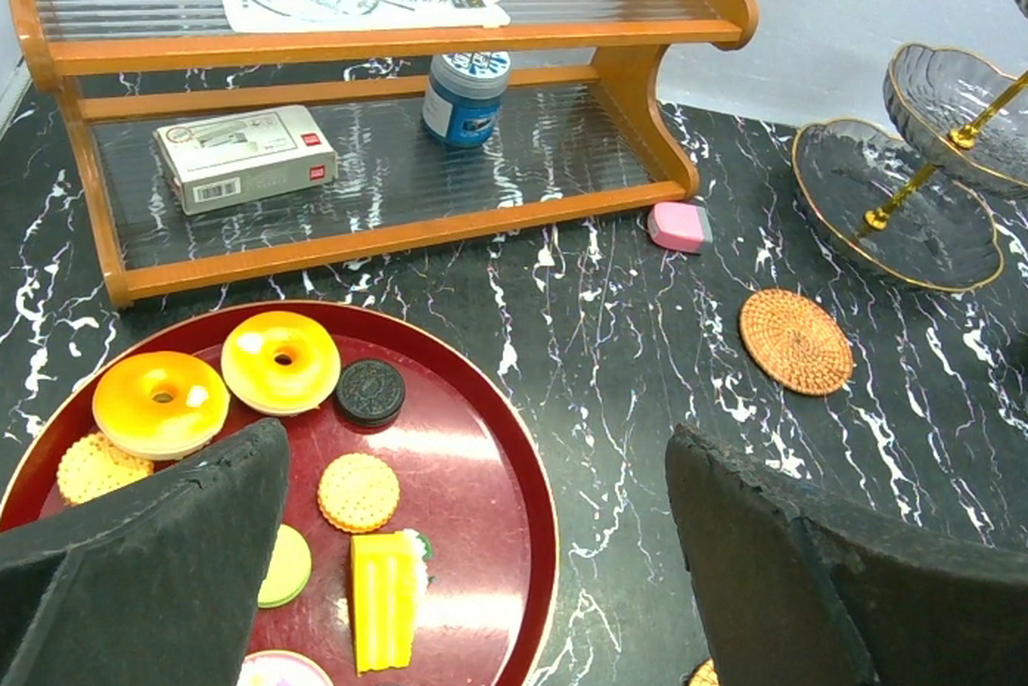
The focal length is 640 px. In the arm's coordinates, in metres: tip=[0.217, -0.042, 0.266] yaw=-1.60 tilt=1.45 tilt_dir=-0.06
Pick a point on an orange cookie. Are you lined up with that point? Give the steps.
Orange cookie: at (360, 490)
Going straight down, the gripper lands at: (374, 617)
Offset right in the picture: about -0.014 m
Offset up in the picture: about 0.074 m
Picture right, in the arm's axes = (cos(yaw), sin(yaw)) = (cos(-1.60), sin(-1.60)) = (-0.029, -1.000)
Picture up, in the arm's axes = (-sin(yaw), cos(yaw)) = (1.000, -0.029)
Move = offset right * picture right + offset up * picture up = -0.014 * (-0.029, -1.000) + 0.074 * (1.000, -0.029) = (0.074, 0.012) m
Target = tip + move = (0.217, -0.042) + (0.074, 0.012) = (0.291, -0.030) m
Distance to move = sqrt(0.074^2 + 0.012^2) = 0.075 m
Lined up (within 0.02 m)? 0.075 >= 0.02, so no
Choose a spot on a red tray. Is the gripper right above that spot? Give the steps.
Red tray: at (456, 446)
Going straight down, the gripper lands at: (374, 617)
Offset right in the picture: about 0.046 m
Offset up in the picture: about 0.113 m
Picture right, in the arm's axes = (cos(yaw), sin(yaw)) = (cos(-1.60), sin(-1.60)) = (-0.029, -1.000)
Picture up, in the arm's axes = (-sin(yaw), cos(yaw)) = (1.000, -0.029)
Move = offset right * picture right + offset up * picture up = 0.046 * (-0.029, -1.000) + 0.113 * (1.000, -0.029) = (0.112, -0.049) m
Target = tip + move = (0.217, -0.042) + (0.112, -0.049) = (0.329, -0.091) m
Distance to move = sqrt(0.112^2 + (-0.049)^2) = 0.122 m
Lined up (within 0.02 m)? 0.122 >= 0.02, so no
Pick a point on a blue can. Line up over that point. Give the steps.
Blue can: at (468, 80)
Going straight down, the gripper lands at: (374, 617)
Offset right in the picture: about 0.031 m
Offset up in the picture: about 0.390 m
Picture right, in the arm's axes = (cos(yaw), sin(yaw)) = (cos(-1.60), sin(-1.60)) = (-0.029, -1.000)
Picture up, in the arm's axes = (-sin(yaw), cos(yaw)) = (1.000, -0.029)
Move = offset right * picture right + offset up * picture up = 0.031 * (-0.029, -1.000) + 0.390 * (1.000, -0.029) = (0.389, -0.042) m
Target = tip + move = (0.217, -0.042) + (0.389, -0.042) = (0.606, -0.084) m
Distance to move = sqrt(0.389^2 + (-0.042)^2) = 0.391 m
Lined up before the move (within 0.02 m)? 0.391 >= 0.02, so no
